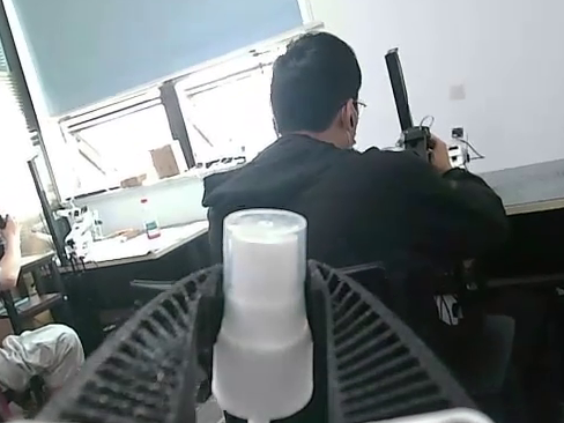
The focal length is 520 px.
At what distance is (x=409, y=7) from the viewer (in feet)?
5.82

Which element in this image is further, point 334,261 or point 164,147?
point 164,147

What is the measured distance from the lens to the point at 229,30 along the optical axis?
216.4 cm

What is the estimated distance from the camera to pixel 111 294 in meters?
2.30

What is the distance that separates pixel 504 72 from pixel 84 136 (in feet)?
6.69

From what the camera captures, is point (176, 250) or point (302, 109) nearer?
point (302, 109)

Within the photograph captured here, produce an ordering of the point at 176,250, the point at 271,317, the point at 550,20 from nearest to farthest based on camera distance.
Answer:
the point at 271,317
the point at 550,20
the point at 176,250

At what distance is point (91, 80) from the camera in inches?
101.54

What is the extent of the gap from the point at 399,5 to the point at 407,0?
0.03 m

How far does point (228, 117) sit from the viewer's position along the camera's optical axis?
233.2 cm

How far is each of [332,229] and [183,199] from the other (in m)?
1.82

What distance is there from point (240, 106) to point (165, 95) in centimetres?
39.6

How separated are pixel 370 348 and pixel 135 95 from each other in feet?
8.37

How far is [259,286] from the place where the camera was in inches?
4.84

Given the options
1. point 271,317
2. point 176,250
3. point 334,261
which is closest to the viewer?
point 271,317

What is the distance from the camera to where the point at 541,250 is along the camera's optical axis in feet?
5.03

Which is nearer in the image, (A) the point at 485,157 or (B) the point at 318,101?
(B) the point at 318,101

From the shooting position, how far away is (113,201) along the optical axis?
2.69 m

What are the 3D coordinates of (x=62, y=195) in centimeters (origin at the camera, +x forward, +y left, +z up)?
(282.3, 116.0, 8.4)

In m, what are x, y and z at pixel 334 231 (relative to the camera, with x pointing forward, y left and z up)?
(0.774, -0.077, -0.030)

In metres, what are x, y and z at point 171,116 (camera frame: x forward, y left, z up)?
(2.427, 0.511, 0.441)

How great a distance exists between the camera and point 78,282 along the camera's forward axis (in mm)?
2295

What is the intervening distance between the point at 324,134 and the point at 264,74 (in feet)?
4.40
